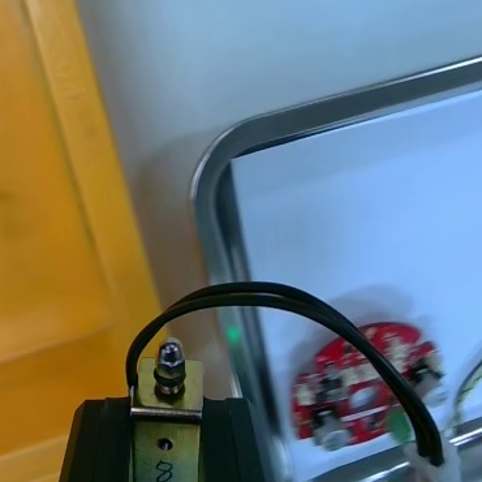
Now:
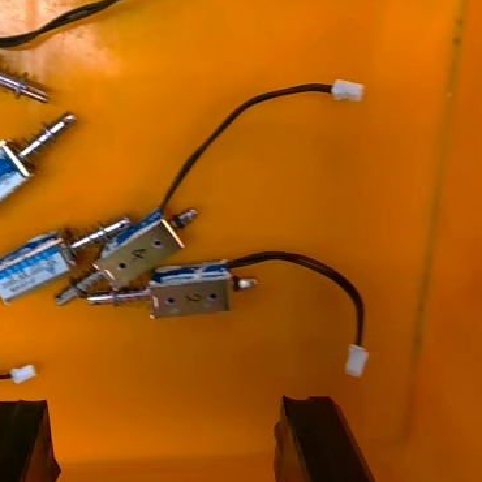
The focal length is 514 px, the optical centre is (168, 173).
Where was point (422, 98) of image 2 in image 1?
[5, 38]
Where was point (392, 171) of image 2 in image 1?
[5, 102]
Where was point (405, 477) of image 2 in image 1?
[109, 345]
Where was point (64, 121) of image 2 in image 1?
out of view
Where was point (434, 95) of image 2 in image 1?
[14, 33]
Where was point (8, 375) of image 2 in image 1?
out of view
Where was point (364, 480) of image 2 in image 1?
on the gripper
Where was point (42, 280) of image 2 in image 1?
out of view
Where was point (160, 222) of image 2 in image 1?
out of view
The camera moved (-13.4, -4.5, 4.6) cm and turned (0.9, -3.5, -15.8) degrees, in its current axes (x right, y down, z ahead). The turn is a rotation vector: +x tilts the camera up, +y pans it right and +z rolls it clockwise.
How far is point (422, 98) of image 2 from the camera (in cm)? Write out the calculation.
In image 1: (5, 38)
Lens distortion: small
Corrected for the turn = (5, 38) rotated by (-0.9, 3.5, 15.8) degrees = (80, 14)
Parallax in x = 80 − 422 = -342 px
Pixels from centre = 80 − 168 = -88 px
Depth = (focal length × move right − pixels from centre × move ahead) / parallax = (514 × (-13.4) − (-88) × 4.6) / (-342) = (-6887.6 − (-404.8)) / (-342) = -6482.8 / (-342) = 19.0 cm
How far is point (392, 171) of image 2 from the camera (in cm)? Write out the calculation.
In image 1: (5, 102)
Lens distortion: small
Corrected for the turn = (5, 102) rotated by (-0.9, 3.5, 15.8) degrees = (63, 75)
Parallax in x = 63 − 392 = -329 px
Pixels from centre = 63 − 168 = -105 px
Depth = (focal length × move right − pixels from centre × move ahead) / parallax = (514 × (-13.4) − (-105) × 4.6) / (-329) = (-6887.6 − (-483)) / (-329) = -6404.6 / (-329) = 19.5 cm
